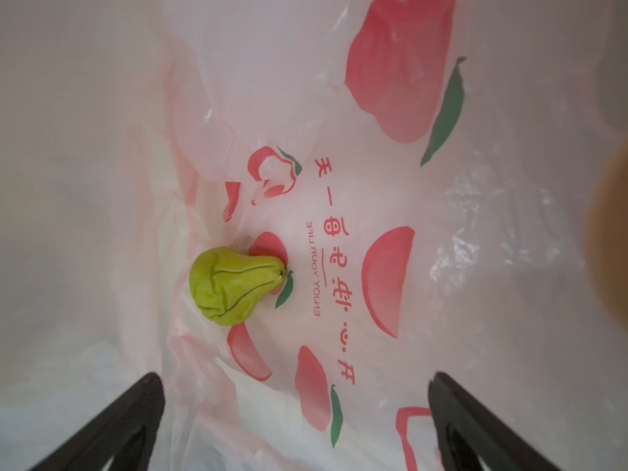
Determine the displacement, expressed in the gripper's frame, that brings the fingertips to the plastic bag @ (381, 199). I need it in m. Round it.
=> Right 0.05 m, up 0.04 m, forward 0.09 m.
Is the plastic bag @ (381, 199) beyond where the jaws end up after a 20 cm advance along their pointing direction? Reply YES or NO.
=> NO.
